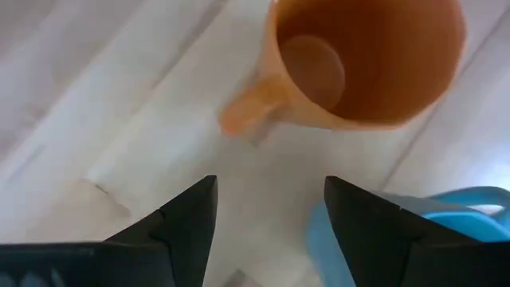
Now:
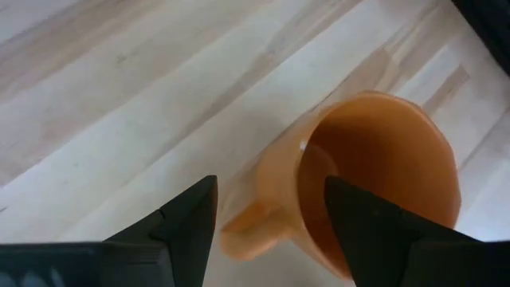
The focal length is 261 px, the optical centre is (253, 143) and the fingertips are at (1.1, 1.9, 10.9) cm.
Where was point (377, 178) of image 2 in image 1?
[378, 51]
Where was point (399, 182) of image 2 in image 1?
[399, 44]
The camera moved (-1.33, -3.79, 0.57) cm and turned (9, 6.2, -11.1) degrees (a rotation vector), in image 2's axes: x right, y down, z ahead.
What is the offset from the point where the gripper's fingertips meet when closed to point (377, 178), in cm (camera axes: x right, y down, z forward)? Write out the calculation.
Match in image 1: (378, 51)
Lens distortion: small
Without the rotation = (378, 51) rotated by (-9, -6.2, 11.1) degrees = (352, 119)
Shift in y = 119 - 178 = -59 px
Pixels from centre = 119 - 143 = -24 px
Depth = (focal length * move down - pixels from centre * move ahead) / shift = (261 * (-3.79) - (-24) * 0.57) / (-59) = (-989.19 - (-13.68)) / (-59) = -975.51 / (-59) = 16.5 cm
Right of the camera = (x - centre x) * depth / focal length = (377 - 253) * 16.5 / 261 = 7.8 cm
Down from the camera = (y - centre y) * depth / focal length = (178 - 143) * 16.5 / 261 = 2.2 cm
Offset = (right, down, depth) - fingertips = (7.8, 2.2, 16.5) - (1.1, 1.9, 10.9) = (6.7, 0.3, 5.6) cm
Is that point where the fingertips would close? no
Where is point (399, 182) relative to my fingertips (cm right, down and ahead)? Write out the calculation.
Match in image 1: (399, 44)
Lens distortion: small
Without the rotation = (399, 44) rotated by (-9, -6.2, 11.1) degrees = (370, 117)
Shift in y = 117 - 182 = -65 px
Pixels from centre = 117 - 143 = -26 px
Depth = (focal length * move down - pixels from centre * move ahead) / shift = (261 * (-3.79) - (-26) * 0.57) / (-65) = (-989.19 - (-14.82)) / (-65) = -974.37 / (-65) = 15.0 cm
Right of the camera = (x - centre x) * depth / focal length = (399 - 253) * 15.0 / 261 = 8.4 cm
Down from the camera = (y - centre y) * depth / focal length = (182 - 143) * 15.0 / 261 = 2.2 cm
Offset = (right, down, depth) - fingertips = (8.4, 2.2, 15.0) - (1.1, 1.9, 10.9) = (7.3, 0.3, 4.1) cm
Is that point where the fingertips would close? no
